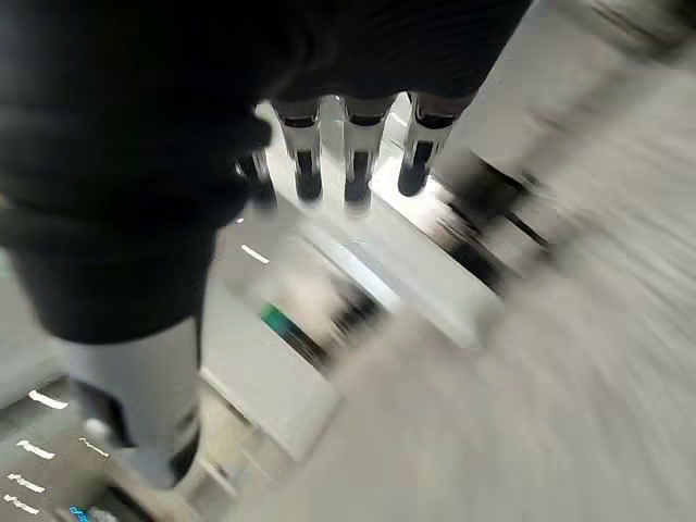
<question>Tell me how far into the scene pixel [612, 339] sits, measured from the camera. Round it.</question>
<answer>about 115cm</answer>
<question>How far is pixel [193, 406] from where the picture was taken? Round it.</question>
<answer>about 8cm</answer>
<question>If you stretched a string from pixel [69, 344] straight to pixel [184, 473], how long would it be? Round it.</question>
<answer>about 5cm</answer>
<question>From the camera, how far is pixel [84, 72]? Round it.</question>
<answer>about 4cm</answer>
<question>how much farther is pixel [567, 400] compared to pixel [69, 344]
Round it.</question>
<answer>about 107cm</answer>
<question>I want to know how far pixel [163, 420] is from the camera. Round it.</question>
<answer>about 7cm</answer>
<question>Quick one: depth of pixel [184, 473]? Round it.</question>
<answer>about 9cm</answer>
